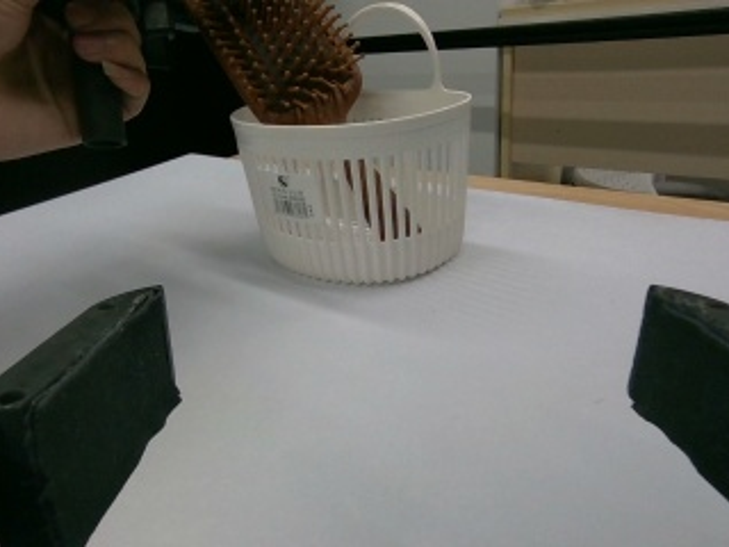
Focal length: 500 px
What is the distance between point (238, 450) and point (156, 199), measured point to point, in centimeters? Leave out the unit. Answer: 39.2
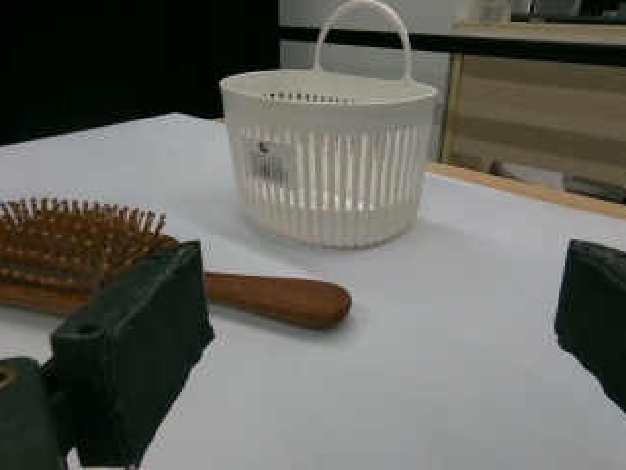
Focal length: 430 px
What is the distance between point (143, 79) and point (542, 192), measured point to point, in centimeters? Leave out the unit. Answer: 103.8
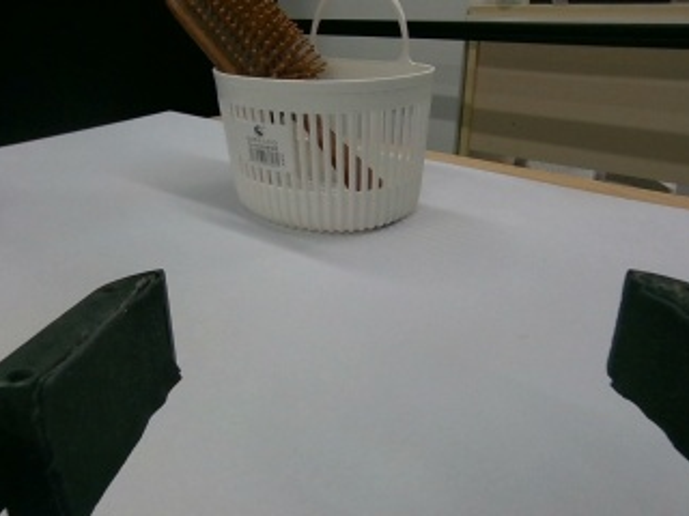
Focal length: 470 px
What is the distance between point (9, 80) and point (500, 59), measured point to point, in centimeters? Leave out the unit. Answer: 119.8
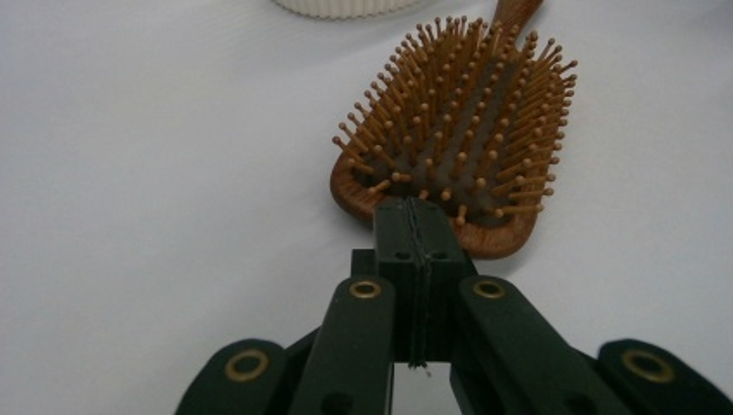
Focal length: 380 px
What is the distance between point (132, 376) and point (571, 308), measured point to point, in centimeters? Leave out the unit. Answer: 15.3
